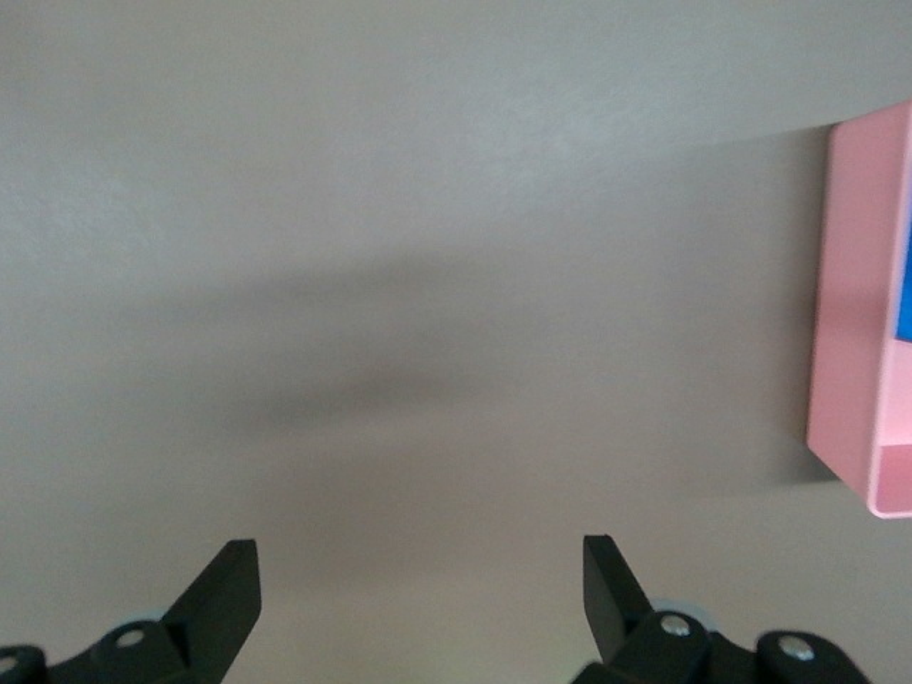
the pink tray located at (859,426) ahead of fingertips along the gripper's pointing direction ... 27.7 centimetres
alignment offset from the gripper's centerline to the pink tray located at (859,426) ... 34.1 centimetres right, then 4.0 centimetres down
